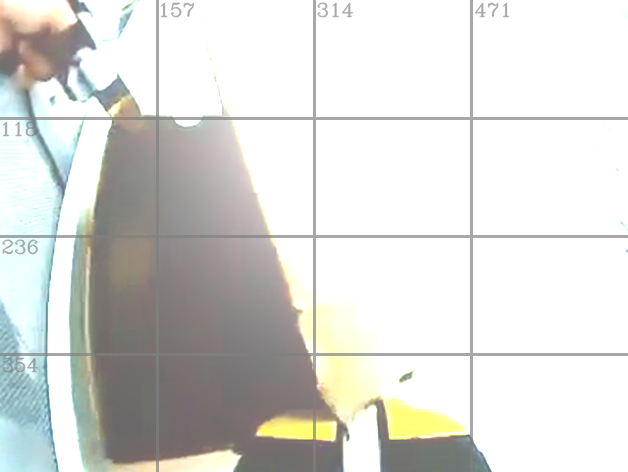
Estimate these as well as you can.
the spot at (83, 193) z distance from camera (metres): 0.33
